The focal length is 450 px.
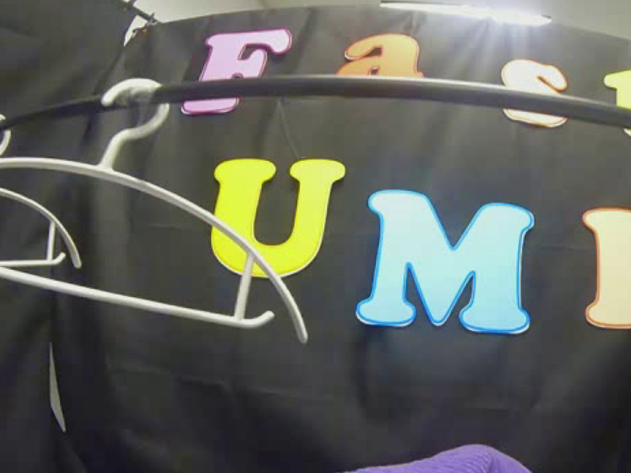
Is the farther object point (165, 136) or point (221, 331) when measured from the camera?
point (165, 136)

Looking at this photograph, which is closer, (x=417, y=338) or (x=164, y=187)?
(x=417, y=338)

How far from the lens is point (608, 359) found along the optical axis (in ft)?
2.436

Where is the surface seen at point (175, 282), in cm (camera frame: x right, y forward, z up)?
(-35.0, 103.4, -11.4)

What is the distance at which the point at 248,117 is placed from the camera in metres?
1.142

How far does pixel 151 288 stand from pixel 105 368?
0.260 m

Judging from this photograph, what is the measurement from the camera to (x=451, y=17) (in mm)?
1072

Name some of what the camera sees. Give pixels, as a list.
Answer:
- white hangers (86, 233)

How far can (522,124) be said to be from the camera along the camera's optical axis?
3.026ft

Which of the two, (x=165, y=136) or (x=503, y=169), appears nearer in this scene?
(x=503, y=169)

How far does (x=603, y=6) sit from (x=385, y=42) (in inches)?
75.19

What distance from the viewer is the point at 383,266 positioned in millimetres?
902

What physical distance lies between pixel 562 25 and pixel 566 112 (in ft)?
3.475

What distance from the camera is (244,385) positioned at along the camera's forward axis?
2.941 feet

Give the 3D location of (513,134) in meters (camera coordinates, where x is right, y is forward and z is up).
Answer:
(0.440, 0.923, 0.285)

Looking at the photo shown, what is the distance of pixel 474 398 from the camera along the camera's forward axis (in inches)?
30.93

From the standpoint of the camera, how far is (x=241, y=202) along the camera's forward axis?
3.530 feet

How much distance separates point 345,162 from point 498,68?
0.480 metres
